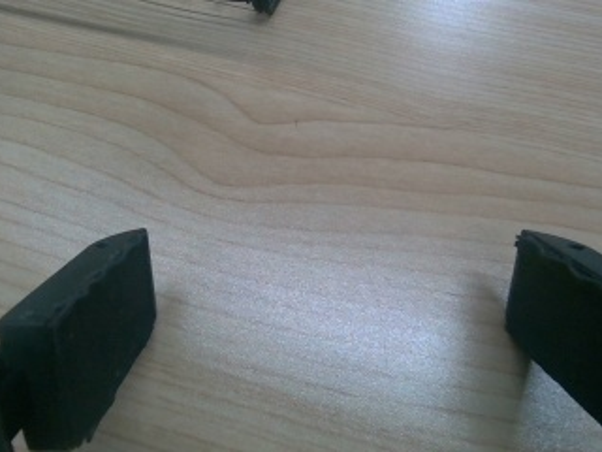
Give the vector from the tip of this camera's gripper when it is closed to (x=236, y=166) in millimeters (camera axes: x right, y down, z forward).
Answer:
(-26, -24, 9)

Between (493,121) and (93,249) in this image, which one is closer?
(93,249)

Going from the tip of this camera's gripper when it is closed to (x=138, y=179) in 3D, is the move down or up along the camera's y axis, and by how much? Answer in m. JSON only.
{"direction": "up", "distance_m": 0.020}

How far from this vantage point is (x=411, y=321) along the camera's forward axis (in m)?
0.101

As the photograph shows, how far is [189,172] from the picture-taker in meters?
0.120

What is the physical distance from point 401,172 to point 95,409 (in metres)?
0.096

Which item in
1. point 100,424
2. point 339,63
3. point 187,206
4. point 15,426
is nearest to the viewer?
point 15,426

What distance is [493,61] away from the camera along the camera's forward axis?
0.142 metres

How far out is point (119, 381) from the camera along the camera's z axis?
7.4cm

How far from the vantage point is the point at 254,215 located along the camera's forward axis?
4.48 inches

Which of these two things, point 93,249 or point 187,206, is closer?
point 93,249

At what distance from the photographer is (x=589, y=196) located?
0.118 metres

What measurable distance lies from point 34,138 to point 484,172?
0.452 feet

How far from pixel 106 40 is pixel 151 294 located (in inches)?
4.32

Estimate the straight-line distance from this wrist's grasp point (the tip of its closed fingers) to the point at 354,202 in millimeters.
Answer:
16

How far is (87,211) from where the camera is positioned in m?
0.114

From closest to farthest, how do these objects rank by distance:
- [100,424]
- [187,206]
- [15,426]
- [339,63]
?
[15,426]
[100,424]
[187,206]
[339,63]

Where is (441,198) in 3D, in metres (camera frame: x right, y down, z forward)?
(0.040, -0.008, 0.117)

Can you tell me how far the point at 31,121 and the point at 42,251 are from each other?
4.8cm

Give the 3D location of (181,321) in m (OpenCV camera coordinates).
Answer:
(-0.029, 0.023, 0.100)

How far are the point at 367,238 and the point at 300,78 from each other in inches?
2.45

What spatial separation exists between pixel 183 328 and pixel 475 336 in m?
0.071

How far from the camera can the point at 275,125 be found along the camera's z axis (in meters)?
0.129

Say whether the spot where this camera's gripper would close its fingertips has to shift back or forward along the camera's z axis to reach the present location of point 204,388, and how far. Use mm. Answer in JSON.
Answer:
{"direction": "back", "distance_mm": 19}

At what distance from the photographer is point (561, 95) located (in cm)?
13.5

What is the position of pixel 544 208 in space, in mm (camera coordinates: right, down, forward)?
(69, -5, 116)

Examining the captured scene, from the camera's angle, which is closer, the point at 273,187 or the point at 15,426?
the point at 15,426
